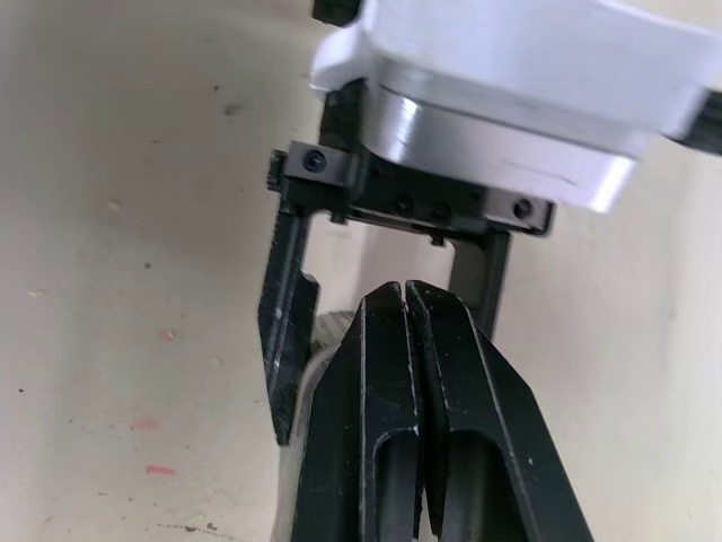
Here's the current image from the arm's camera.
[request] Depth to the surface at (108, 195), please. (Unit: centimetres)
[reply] 17.2 cm
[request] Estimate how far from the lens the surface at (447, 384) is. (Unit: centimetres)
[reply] 6.2 cm
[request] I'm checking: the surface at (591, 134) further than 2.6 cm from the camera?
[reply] yep
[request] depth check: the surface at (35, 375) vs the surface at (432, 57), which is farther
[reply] the surface at (35, 375)
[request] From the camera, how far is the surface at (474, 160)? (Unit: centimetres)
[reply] 7.0 cm
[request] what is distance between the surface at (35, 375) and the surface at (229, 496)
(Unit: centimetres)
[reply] 8.9 cm
